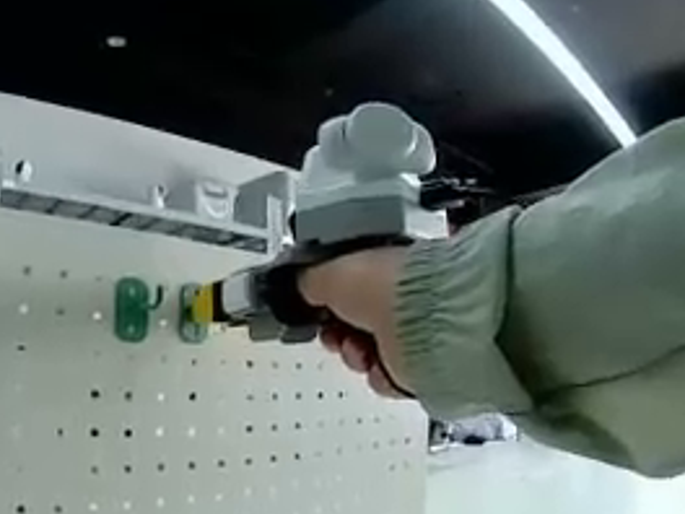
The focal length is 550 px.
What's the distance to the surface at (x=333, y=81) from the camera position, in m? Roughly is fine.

Roughly 3.30 metres.

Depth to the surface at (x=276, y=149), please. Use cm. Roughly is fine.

The surface at (x=276, y=149) sits about 379 centimetres away.

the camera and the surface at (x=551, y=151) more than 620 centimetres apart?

Nope

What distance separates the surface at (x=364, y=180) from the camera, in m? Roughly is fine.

0.28 metres.

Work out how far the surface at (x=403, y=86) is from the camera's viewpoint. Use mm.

It's roughly 3456 millimetres from the lens.

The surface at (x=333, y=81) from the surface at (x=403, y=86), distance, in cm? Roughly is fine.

They're about 48 centimetres apart.

